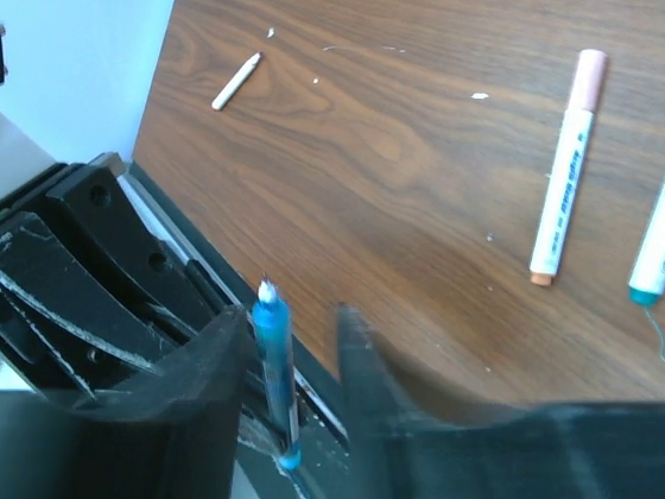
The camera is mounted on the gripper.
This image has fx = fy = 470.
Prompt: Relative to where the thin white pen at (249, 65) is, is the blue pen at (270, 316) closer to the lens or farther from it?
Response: Closer.

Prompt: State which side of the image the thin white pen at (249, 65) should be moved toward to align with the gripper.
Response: Right.

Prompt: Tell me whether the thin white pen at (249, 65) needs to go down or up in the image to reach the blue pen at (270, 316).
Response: Down.

